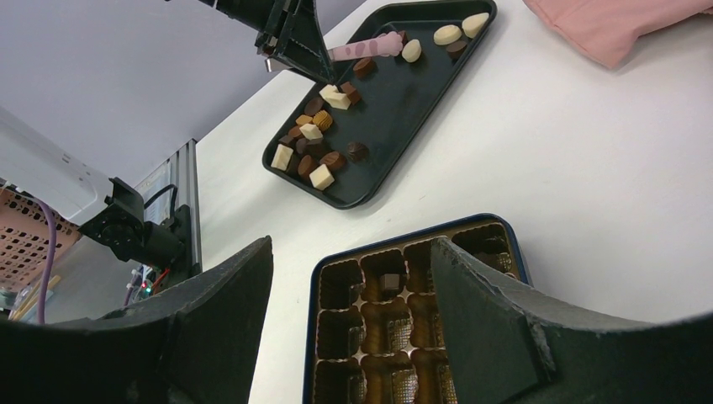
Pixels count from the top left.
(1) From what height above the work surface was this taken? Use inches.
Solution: 12.4
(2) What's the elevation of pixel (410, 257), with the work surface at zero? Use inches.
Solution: 1.5
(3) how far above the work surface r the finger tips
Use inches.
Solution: 7.9
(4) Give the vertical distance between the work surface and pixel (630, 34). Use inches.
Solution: 1.4
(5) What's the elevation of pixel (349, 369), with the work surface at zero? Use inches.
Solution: 1.1
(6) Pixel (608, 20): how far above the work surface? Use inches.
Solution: 1.5
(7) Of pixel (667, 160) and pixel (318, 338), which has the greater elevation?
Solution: pixel (318, 338)
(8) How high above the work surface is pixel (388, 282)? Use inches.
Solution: 1.0
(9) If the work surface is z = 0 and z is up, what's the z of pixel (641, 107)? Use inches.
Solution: 0.0
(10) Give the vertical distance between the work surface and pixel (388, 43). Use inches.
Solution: 2.6
